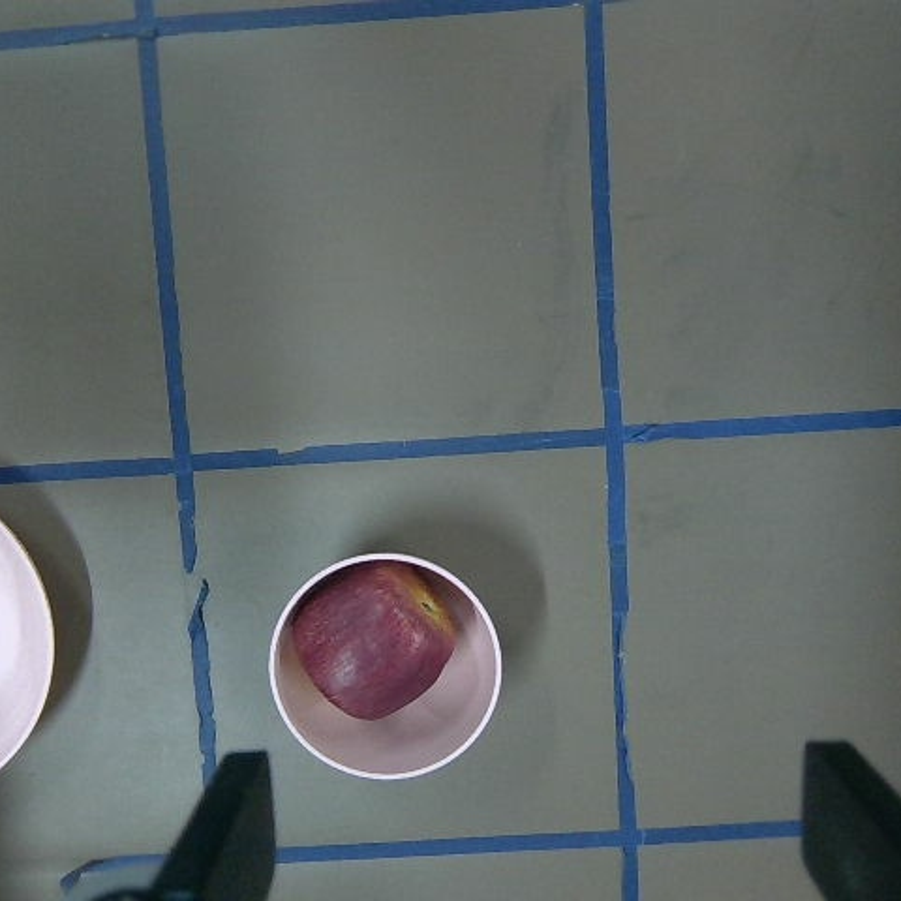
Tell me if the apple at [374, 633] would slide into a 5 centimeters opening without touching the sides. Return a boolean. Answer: False
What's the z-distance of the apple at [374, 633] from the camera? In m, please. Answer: 0.460
